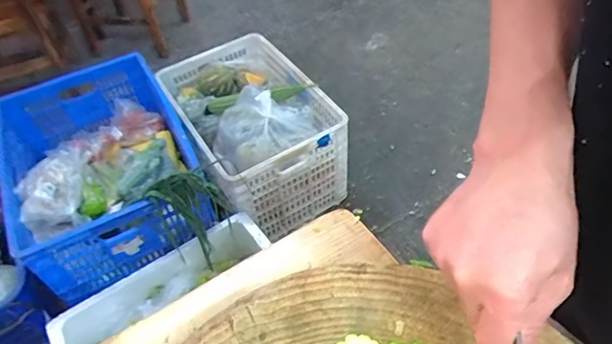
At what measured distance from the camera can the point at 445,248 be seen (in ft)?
0.953

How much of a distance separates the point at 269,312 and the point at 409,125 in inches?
56.65

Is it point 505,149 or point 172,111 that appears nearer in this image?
point 505,149

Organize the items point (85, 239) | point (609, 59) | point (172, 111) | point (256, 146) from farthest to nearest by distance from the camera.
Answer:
point (172, 111) > point (256, 146) > point (85, 239) > point (609, 59)

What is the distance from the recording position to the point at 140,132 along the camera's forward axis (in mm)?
1508

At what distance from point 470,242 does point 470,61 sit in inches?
72.47

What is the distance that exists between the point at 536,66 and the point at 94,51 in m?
2.221

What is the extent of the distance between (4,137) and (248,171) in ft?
2.540

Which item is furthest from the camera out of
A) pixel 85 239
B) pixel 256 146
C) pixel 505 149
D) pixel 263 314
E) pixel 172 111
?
pixel 172 111

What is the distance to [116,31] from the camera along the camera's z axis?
2.046 m

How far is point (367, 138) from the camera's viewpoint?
5.585 ft

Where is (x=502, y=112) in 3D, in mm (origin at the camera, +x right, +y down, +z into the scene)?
(133, -40, 311)

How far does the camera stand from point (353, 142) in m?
1.679

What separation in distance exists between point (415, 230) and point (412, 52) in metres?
0.870

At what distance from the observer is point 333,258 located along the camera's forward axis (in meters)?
0.592

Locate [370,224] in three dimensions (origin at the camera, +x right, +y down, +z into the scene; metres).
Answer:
(0.207, 0.169, 1.468)

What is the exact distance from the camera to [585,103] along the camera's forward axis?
287 mm

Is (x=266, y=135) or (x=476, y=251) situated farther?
(x=266, y=135)

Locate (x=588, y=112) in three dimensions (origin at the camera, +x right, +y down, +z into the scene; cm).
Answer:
(17.7, -3.7, 28.7)

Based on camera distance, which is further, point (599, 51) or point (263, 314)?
point (263, 314)

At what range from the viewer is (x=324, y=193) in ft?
4.816

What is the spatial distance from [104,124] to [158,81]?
0.891 ft

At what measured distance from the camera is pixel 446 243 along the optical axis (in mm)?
291
